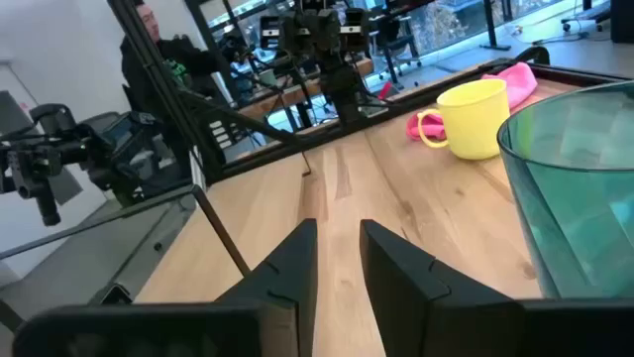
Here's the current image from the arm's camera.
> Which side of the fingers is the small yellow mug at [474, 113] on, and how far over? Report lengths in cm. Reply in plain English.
Laterally, the small yellow mug at [474, 113] lies away from the gripper tips by 19.6 centimeters to the right.
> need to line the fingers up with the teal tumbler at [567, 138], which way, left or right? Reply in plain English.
The teal tumbler at [567, 138] lies to the gripper's right.
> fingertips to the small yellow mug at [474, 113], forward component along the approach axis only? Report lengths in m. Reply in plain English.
Ignoring sideways offset, the small yellow mug at [474, 113] is ahead of the fingertips along the gripper's pointing direction by 0.329 meters.
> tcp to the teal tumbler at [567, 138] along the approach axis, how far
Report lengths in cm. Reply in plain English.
Looking down the gripper's axis, the fingertips are behind the teal tumbler at [567, 138] by 7.3 centimeters.
